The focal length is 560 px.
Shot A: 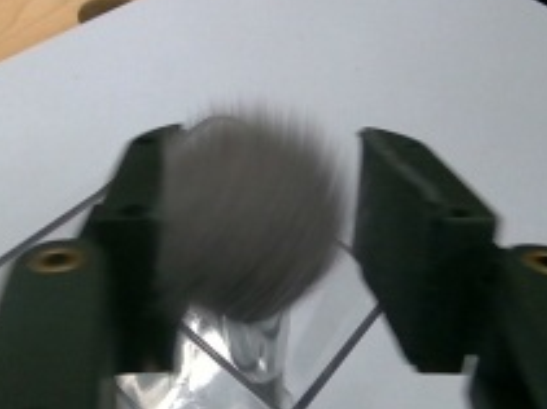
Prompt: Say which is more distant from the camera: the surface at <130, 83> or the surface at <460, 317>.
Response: surface at <130, 83>

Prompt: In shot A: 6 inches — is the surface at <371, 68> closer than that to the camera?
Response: no

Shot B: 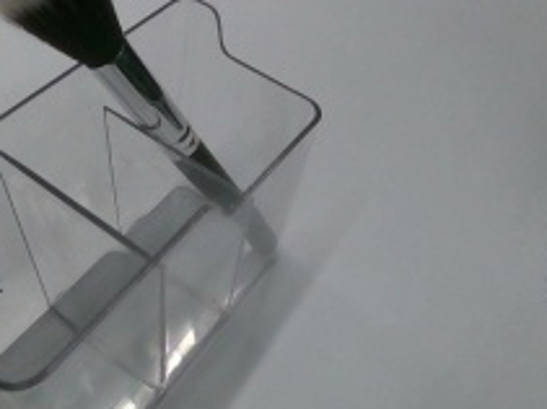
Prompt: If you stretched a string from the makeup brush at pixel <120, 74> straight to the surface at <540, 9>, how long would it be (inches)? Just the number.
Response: 14.0

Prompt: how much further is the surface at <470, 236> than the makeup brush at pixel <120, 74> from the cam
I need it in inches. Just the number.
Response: 4.5

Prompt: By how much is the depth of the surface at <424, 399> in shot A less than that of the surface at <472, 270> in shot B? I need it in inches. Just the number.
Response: 1.9

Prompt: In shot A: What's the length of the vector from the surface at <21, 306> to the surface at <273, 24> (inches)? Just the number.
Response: 12.3

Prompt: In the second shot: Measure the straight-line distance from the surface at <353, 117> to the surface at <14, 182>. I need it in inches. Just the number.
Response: 8.1

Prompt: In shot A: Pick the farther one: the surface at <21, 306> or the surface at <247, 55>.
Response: surface at <247, 55>

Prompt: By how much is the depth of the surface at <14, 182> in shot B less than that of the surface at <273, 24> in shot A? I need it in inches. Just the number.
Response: 8.0

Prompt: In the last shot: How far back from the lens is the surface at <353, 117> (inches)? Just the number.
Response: 12.4

